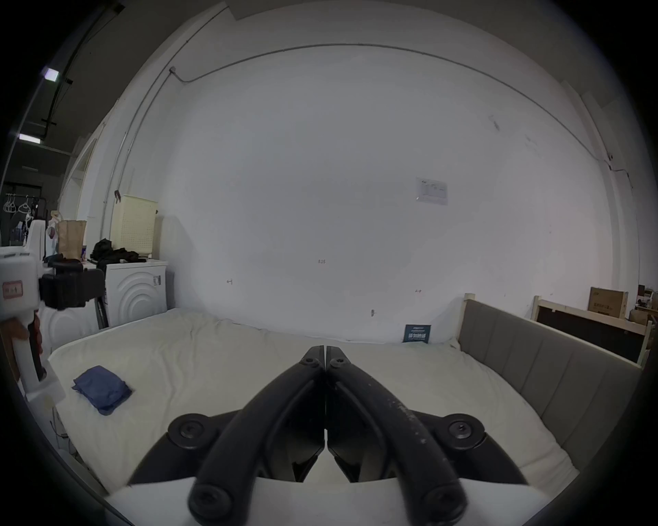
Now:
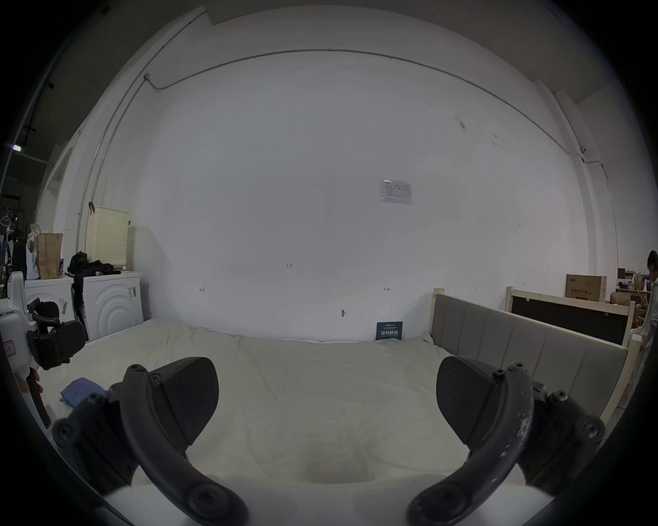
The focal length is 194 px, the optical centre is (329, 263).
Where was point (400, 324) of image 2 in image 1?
[428, 327]
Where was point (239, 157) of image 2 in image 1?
[271, 150]
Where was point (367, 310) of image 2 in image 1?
[396, 310]
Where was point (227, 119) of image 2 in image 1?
[258, 111]
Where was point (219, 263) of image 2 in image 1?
[248, 256]
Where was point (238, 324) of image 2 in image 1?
[265, 318]
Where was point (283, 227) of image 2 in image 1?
[316, 222]
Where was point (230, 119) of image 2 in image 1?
[262, 112]
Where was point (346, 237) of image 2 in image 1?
[380, 236]
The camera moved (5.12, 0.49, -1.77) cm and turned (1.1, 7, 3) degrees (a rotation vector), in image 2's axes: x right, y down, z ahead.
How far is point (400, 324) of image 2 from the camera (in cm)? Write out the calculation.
Match in image 1: (428, 327)
Lens distortion: too large to triangulate
Depth by eye ≈ 117.8 cm
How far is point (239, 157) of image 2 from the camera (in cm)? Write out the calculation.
Match in image 1: (271, 150)
Lens distortion: too large to triangulate
Depth by eye ≈ 117.1 cm
